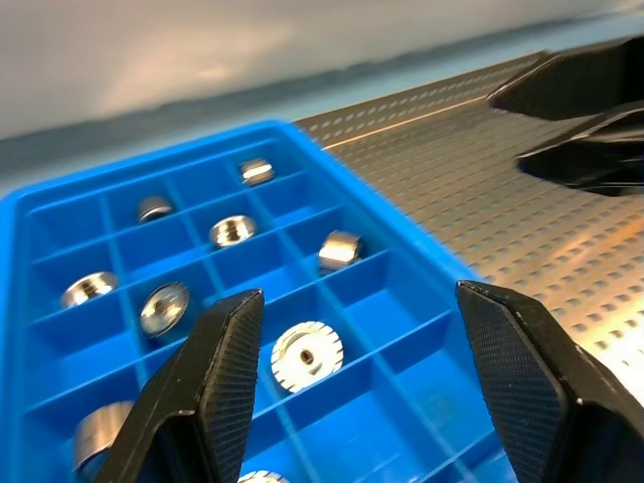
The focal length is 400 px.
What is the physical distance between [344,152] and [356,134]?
61mm

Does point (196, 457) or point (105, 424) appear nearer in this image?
point (196, 457)

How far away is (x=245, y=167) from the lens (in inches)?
13.07

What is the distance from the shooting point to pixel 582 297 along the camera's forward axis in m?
0.28

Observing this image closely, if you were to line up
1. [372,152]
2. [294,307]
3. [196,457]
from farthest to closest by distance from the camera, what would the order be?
[372,152] → [294,307] → [196,457]

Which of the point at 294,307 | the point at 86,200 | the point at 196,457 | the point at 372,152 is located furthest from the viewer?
the point at 372,152

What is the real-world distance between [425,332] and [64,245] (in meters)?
0.28

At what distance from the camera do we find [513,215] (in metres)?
0.36

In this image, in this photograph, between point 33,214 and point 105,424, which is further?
point 33,214

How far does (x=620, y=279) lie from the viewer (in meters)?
0.30

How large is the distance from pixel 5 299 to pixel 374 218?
21.2 cm

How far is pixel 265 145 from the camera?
35.2 cm

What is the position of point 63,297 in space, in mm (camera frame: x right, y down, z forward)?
(-165, 34, 249)

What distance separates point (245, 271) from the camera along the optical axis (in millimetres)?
274

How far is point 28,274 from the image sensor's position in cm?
24.5

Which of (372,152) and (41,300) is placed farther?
(372,152)

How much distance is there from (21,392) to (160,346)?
0.07 metres

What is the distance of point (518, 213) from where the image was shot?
0.36m

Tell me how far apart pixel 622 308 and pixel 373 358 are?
0.666 feet

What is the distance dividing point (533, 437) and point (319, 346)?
0.502 ft

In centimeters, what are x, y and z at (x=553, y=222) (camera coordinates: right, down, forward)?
(20.5, -1.9, 35.0)

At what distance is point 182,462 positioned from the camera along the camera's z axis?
6.3 cm

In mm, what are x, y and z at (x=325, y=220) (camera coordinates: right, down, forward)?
(2, -17, 285)
